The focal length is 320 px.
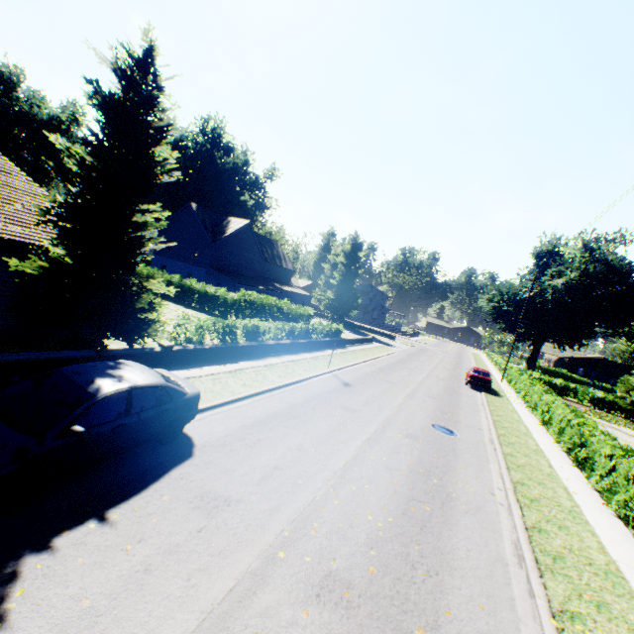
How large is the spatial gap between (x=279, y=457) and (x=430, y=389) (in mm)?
15932

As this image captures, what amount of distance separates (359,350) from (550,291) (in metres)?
33.2

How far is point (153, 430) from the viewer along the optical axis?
696 cm

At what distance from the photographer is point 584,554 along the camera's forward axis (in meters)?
7.49

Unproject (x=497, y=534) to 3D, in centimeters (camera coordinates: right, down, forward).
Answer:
(430, 517, 754)

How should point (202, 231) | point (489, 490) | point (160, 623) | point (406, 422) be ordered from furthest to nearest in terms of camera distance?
point (202, 231), point (406, 422), point (489, 490), point (160, 623)

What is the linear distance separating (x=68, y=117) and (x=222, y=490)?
7268 centimetres

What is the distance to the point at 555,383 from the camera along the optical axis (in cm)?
3669

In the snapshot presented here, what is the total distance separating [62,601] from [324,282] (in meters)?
70.8

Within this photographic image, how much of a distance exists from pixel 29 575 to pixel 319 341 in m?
21.3

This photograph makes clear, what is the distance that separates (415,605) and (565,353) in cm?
7789

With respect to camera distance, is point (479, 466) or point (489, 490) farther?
point (479, 466)

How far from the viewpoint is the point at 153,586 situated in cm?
429

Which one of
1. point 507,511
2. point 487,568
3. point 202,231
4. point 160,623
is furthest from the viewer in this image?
point 202,231

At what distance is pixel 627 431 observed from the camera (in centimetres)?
2608

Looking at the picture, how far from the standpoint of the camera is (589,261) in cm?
4412

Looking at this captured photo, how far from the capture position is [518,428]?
17.3 m

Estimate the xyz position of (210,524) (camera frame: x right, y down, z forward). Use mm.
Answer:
(-1870, 3644, 5566)

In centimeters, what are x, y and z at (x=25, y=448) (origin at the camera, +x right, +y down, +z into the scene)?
(-443, 199, 482)

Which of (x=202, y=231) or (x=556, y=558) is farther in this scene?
(x=202, y=231)

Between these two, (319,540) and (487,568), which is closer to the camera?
(319,540)

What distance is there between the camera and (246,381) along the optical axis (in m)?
13.0

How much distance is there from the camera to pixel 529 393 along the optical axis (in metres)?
24.6
